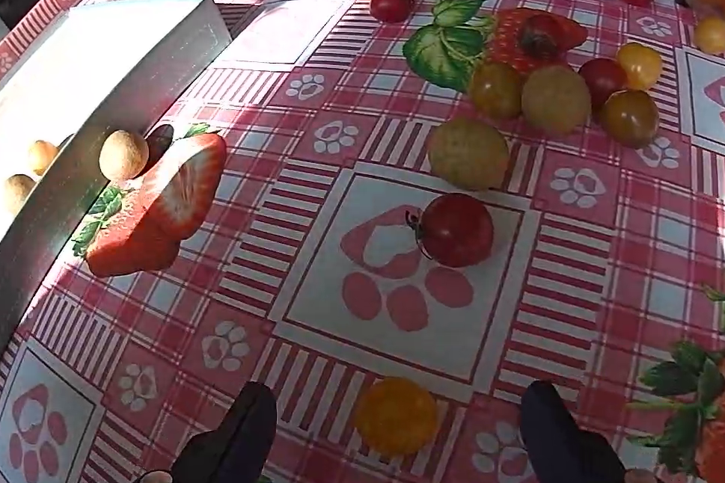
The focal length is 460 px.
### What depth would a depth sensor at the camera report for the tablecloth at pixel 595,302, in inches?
I'd estimate 5.2 in.

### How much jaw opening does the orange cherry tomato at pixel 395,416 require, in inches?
It measures about 0.9 in.

